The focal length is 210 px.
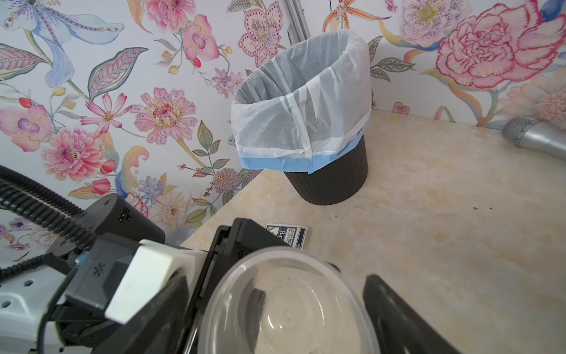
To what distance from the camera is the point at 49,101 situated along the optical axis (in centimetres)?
41.8

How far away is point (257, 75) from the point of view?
46.4cm

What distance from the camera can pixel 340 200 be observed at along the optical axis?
47.5 centimetres

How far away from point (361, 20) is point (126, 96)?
1.929 feet

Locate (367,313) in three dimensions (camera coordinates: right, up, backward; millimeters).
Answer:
(37, -56, -96)

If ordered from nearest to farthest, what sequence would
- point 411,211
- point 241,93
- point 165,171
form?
point 411,211
point 241,93
point 165,171

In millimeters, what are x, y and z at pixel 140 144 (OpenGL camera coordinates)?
(-378, 81, -537)

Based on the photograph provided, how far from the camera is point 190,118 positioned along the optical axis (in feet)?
1.909

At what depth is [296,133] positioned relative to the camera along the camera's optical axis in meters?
0.336

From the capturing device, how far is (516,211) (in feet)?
1.099

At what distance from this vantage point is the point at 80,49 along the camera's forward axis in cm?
41.5

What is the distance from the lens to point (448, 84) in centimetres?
44.6

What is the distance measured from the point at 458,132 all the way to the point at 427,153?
0.079 m

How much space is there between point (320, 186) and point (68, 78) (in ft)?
1.882

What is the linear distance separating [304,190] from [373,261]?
0.185 m

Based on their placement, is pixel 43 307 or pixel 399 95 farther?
pixel 399 95

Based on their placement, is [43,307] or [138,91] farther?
[138,91]

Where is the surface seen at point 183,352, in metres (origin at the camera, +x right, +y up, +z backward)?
(-0.064, -0.105, -0.135)

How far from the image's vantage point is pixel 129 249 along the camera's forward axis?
9.4cm

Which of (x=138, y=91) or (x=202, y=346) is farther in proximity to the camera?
(x=138, y=91)

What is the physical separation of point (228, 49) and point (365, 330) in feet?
2.133

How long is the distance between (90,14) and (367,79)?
558mm

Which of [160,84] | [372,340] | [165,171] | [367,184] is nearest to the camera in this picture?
[372,340]
